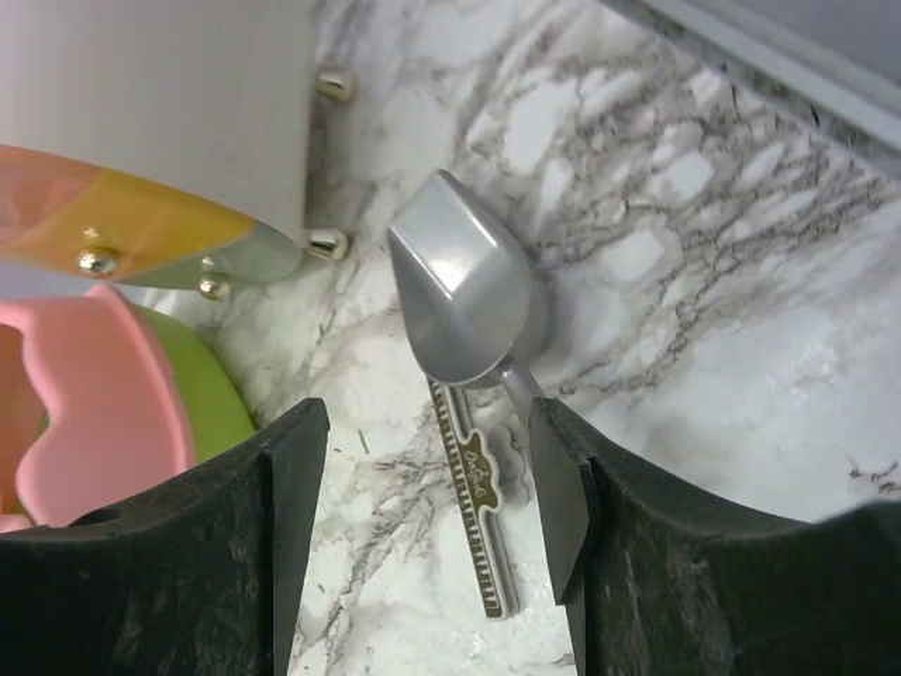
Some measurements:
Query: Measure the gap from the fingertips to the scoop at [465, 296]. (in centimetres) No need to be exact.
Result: Around 15 centimetres
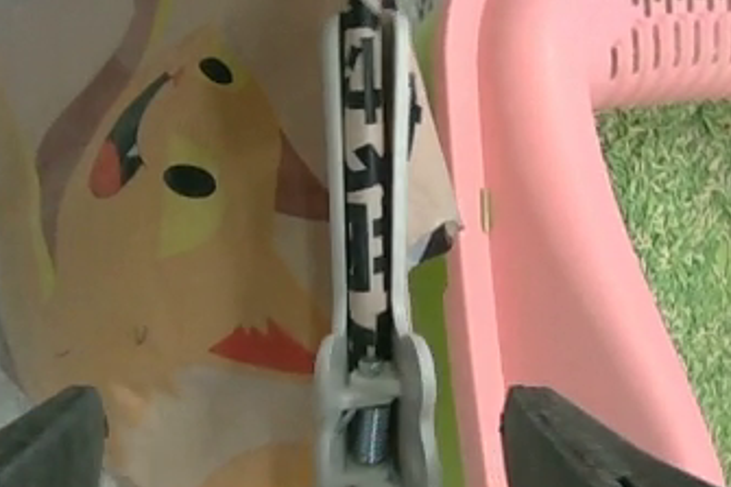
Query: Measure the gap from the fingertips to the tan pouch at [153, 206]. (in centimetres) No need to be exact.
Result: Around 7 centimetres
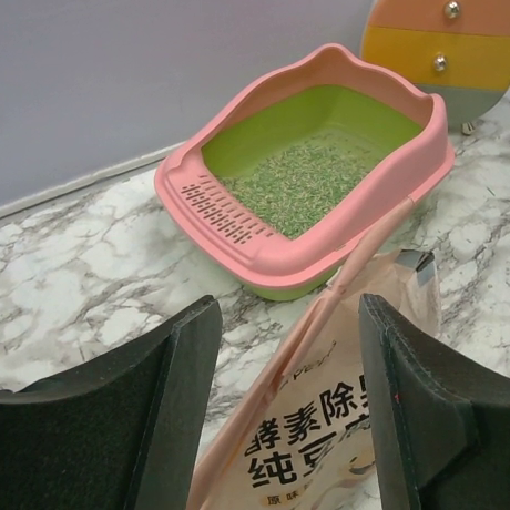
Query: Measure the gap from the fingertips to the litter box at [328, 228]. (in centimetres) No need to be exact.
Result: Around 32 centimetres
